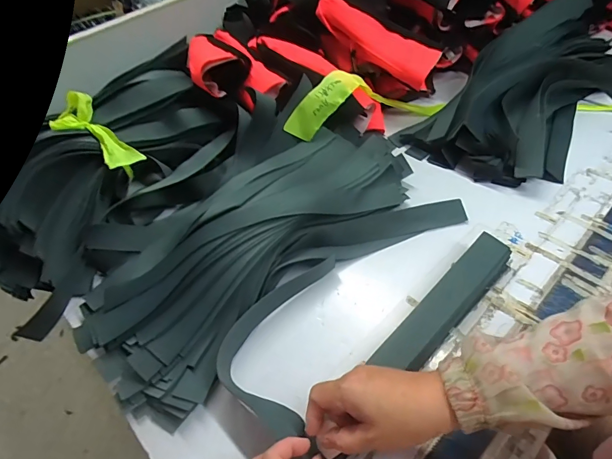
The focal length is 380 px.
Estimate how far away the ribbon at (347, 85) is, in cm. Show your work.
Opposite edges: (289, 134), (443, 103)
Actual size ≈ 28.4 cm
Apparent size = √((443 - 289)² + (134 - 103)²) = 157 px
Distance from the camera = focal length · actual size / apparent size = 380 · 28.4 / 157 = 68.7 cm
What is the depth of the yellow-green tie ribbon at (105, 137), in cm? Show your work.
Opposite edges: (65, 103), (146, 158)
Actual size ≈ 14.6 cm
Apparent size = √((146 - 65)² + (158 - 103)²) = 98 px
Distance from the camera = focal length · actual size / apparent size = 380 · 14.6 / 98 = 56.6 cm
